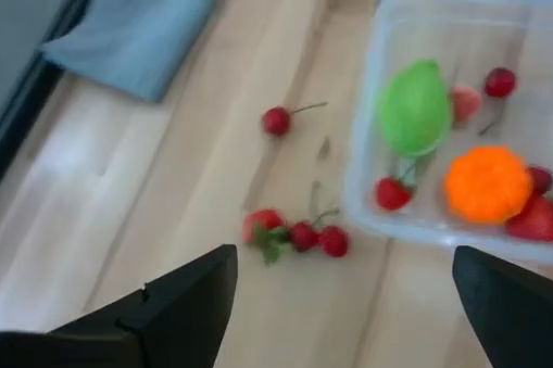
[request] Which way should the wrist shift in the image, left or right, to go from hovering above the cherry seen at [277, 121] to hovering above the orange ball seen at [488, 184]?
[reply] right
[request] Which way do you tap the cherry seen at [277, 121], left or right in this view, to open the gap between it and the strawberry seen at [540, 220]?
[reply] left
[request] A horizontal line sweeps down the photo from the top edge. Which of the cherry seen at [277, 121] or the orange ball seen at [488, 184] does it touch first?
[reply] the cherry
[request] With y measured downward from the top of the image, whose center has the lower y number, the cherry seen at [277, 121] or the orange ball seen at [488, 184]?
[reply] the cherry
